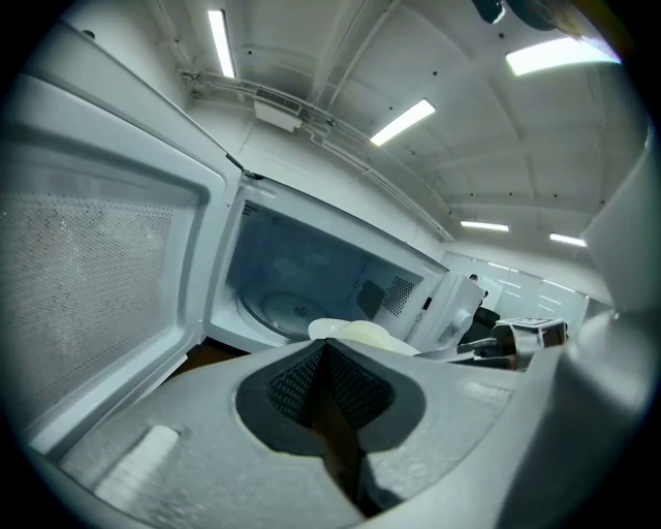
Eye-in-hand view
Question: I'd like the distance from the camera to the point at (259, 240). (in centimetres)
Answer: 37.9

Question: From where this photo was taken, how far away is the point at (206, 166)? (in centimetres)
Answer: 9.4

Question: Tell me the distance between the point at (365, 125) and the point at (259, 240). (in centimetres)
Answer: 331.1

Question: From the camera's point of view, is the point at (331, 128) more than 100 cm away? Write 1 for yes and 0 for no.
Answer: 1

